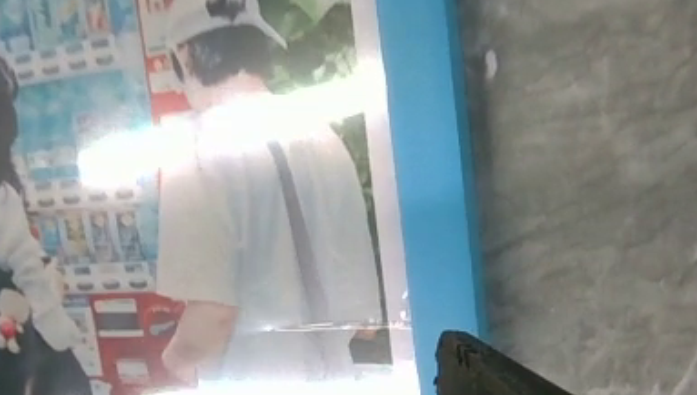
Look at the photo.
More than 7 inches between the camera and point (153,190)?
Yes
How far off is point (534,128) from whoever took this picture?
Approximately 9.8 inches
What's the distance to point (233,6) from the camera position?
Approximately 10.2 inches
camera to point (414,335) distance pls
Approximately 10.0 inches
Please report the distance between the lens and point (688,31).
Approximately 9.2 inches
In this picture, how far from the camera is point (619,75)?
Approximately 9.4 inches
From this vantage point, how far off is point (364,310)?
Approximately 10.2 inches
